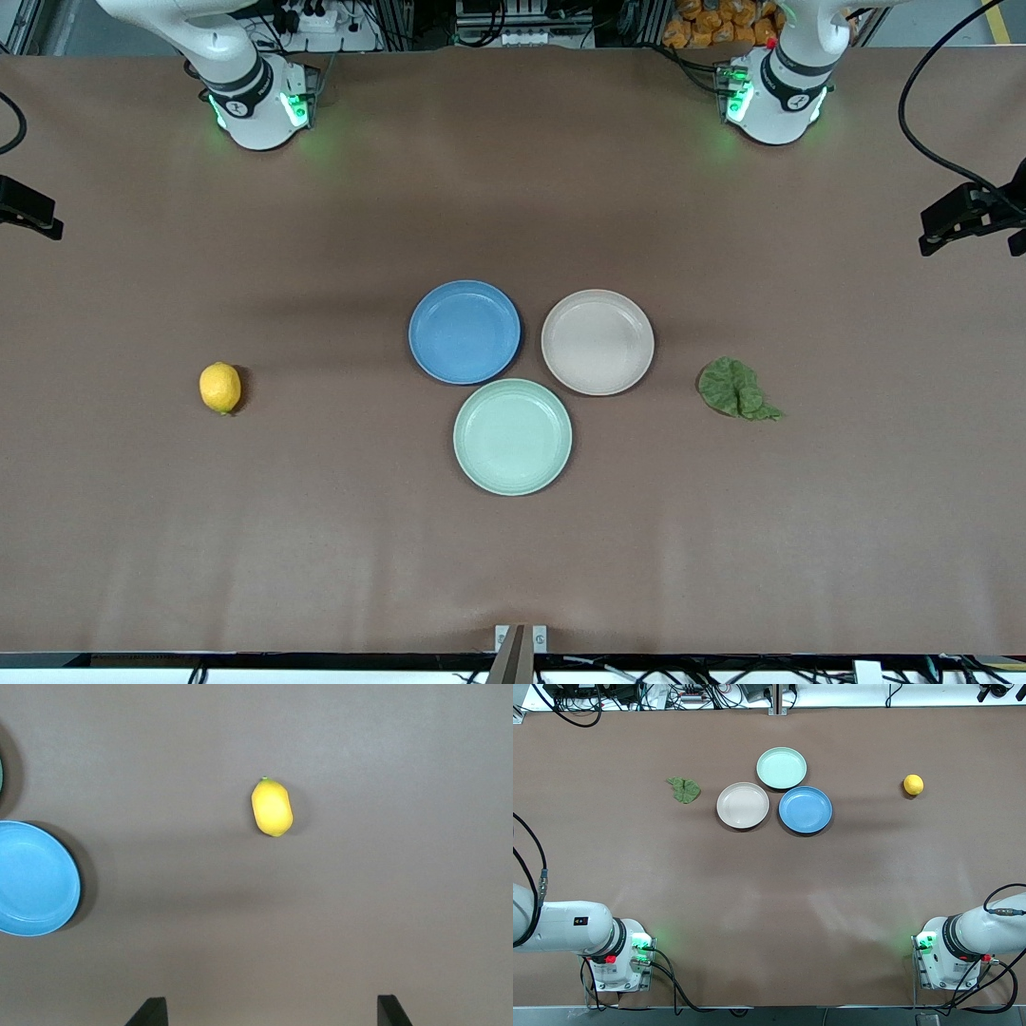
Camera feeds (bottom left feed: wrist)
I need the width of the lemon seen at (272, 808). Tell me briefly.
Close to 5.9 cm.
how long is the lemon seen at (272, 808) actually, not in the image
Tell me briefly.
I'd guess 9.1 cm.
